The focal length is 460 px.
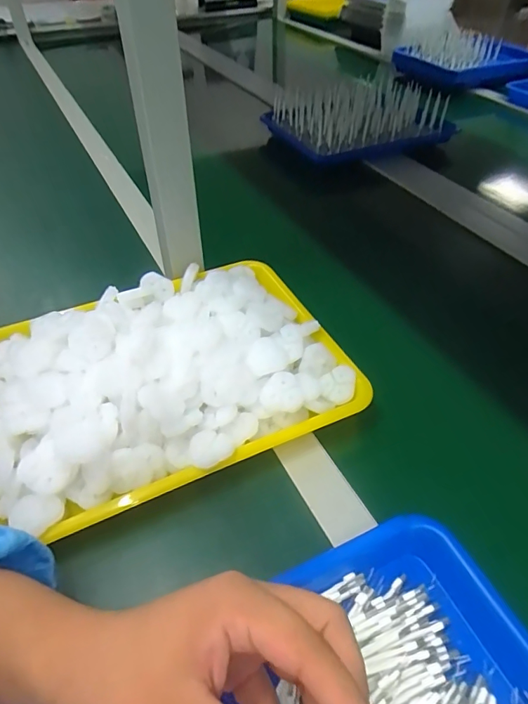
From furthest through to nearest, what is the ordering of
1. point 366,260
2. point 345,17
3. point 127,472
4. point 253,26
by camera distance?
point 253,26, point 345,17, point 366,260, point 127,472

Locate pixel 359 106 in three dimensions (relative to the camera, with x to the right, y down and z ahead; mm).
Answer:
(180, -464, 875)

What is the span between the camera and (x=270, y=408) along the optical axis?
0.39 m

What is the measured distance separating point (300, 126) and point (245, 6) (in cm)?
135.9

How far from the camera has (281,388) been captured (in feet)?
1.30

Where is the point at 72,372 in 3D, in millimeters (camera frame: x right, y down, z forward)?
(-162, 17, 392)

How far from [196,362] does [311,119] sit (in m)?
0.66

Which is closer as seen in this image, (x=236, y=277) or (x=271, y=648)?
(x=271, y=648)

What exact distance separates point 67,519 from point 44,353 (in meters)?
0.15

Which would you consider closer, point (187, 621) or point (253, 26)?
point (187, 621)

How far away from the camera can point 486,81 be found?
3.904 ft

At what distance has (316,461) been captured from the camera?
1.300ft

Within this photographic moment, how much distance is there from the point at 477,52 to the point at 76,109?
0.98 metres

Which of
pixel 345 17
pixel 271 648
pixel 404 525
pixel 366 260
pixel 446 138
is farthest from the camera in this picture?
pixel 345 17

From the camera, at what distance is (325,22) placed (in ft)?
6.04

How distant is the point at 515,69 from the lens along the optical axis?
1192 millimetres

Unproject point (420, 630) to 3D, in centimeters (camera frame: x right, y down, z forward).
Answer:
(9.8, 17.4, 28.9)

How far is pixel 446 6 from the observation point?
137.4cm

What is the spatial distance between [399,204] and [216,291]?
1.821 feet

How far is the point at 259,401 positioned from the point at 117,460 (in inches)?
4.87

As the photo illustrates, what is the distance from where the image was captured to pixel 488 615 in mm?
310

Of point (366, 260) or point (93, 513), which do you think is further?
point (366, 260)

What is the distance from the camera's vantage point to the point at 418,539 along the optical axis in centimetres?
32.8
